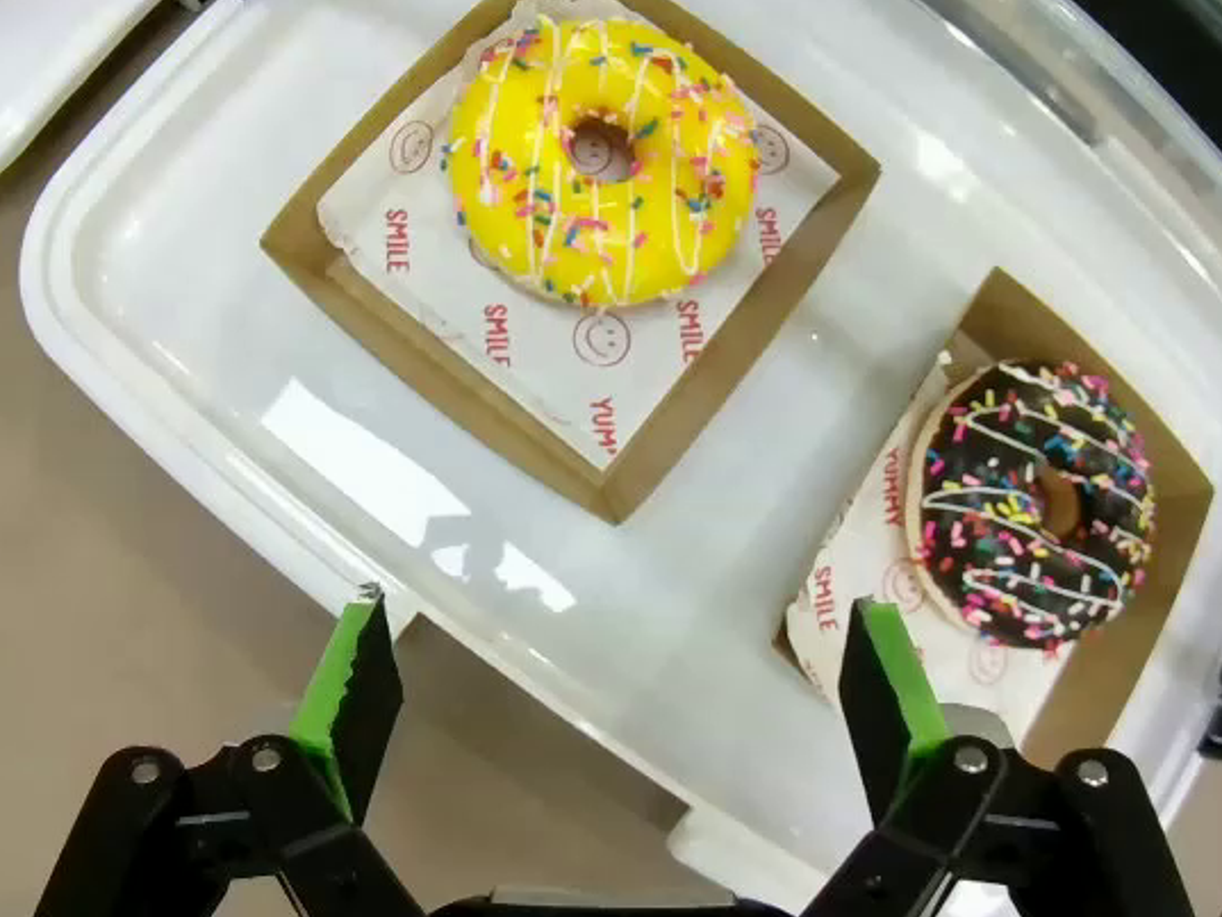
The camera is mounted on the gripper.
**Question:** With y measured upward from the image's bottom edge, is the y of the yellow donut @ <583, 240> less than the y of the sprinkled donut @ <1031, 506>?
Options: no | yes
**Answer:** no

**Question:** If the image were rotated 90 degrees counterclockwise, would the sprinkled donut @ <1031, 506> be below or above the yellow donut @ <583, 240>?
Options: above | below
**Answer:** above

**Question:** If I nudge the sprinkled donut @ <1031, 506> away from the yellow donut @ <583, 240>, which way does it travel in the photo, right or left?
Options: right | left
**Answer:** right

